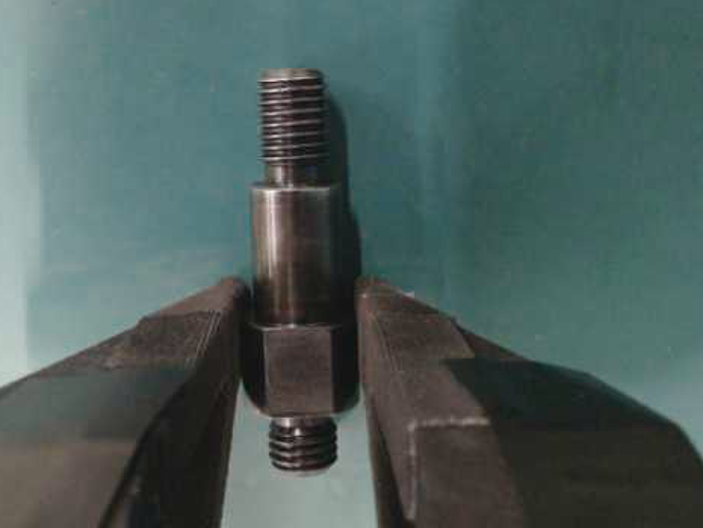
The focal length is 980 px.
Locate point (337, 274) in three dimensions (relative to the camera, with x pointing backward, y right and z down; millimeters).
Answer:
(-160, -2, 2)

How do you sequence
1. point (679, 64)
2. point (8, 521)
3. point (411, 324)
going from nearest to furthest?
point (8, 521) → point (411, 324) → point (679, 64)

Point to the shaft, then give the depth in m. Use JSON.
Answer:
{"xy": [294, 264], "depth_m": 0.157}

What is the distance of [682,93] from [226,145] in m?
0.069

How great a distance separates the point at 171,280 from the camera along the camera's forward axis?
0.152m

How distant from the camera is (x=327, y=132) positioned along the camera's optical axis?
0.146 m

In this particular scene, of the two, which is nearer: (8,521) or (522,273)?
(8,521)

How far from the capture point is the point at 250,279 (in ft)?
0.495

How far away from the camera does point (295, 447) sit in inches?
6.30

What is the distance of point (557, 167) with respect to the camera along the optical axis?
152 millimetres

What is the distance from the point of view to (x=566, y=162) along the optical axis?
0.152 metres

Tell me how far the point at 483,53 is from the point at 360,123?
21 mm

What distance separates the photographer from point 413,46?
0.146 metres

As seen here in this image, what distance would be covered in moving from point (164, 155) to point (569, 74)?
0.062 m

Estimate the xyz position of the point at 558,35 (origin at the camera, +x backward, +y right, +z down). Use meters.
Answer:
(-0.148, 0.031, -0.034)

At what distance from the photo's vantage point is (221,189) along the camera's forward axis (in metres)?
0.149

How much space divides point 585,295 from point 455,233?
23mm

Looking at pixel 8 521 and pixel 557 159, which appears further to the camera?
pixel 557 159
